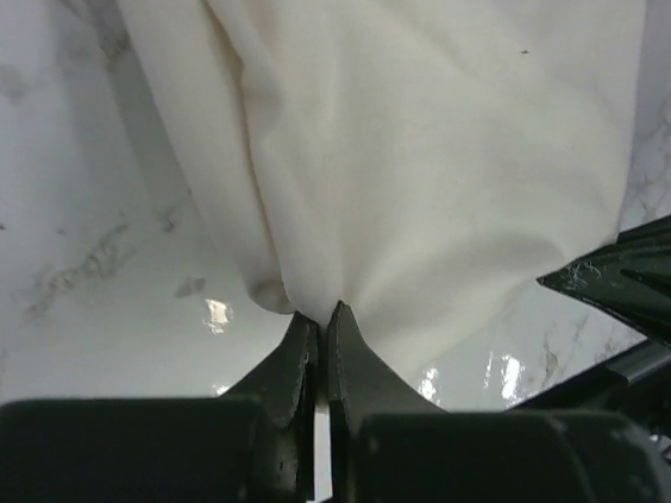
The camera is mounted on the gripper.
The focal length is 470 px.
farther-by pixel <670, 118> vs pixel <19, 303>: 16 centimeters
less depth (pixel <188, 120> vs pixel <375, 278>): pixel <188, 120>
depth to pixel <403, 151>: 17 centimeters
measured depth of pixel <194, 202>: 15 centimeters
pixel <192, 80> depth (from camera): 13 centimeters
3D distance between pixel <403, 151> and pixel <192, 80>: 8 centimeters
